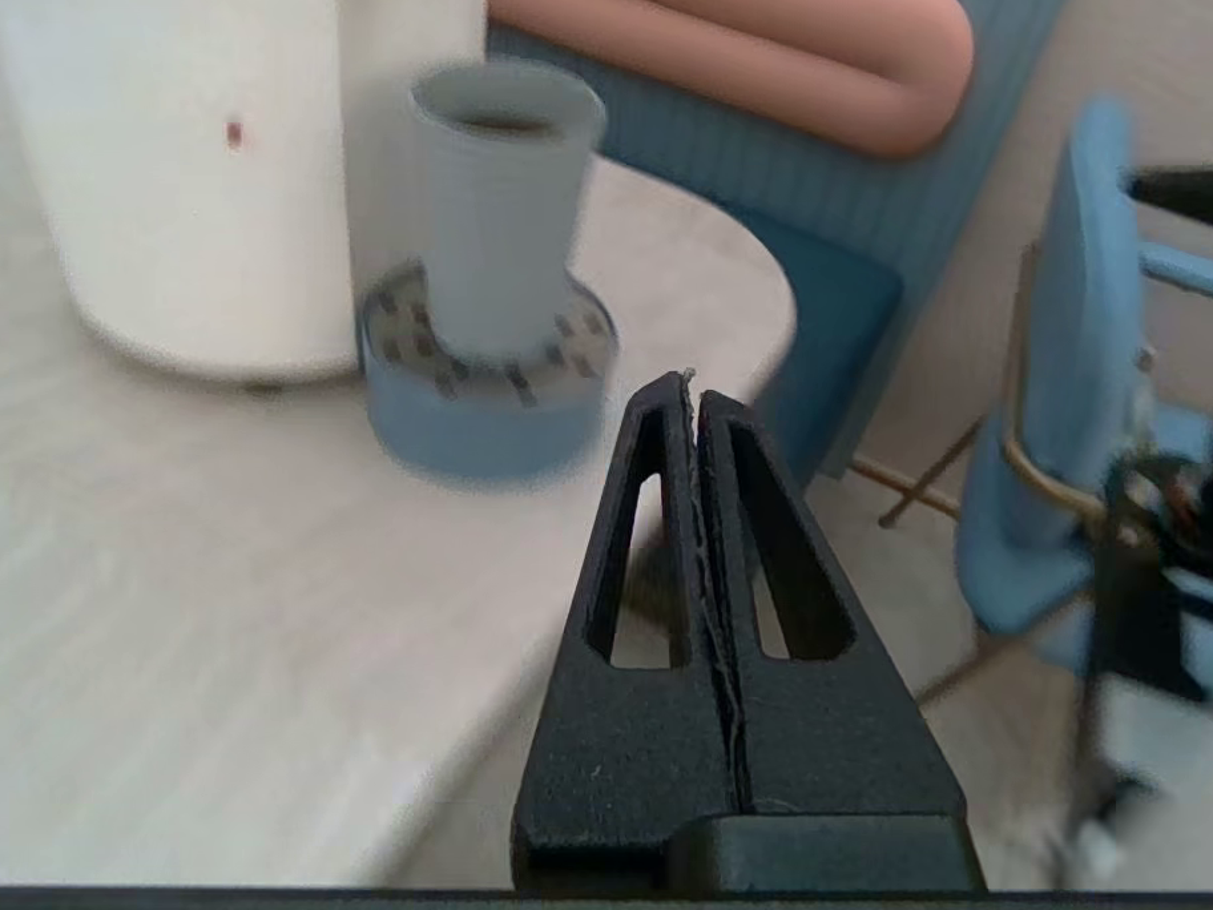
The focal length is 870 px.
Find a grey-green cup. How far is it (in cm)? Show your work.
Pixel: (507, 113)
Endpoints: (506, 61), (522, 358)
Size in pixels = √((522 - 506)² + (358 - 61)²) = 297 px
Real size ≈ 12.7 cm
Distance from the camera = focal length · real size / size in pixels = 870 · 12.7 / 297 = 37.2 cm
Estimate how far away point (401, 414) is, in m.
0.39
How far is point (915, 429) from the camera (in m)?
1.49
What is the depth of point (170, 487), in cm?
37.7
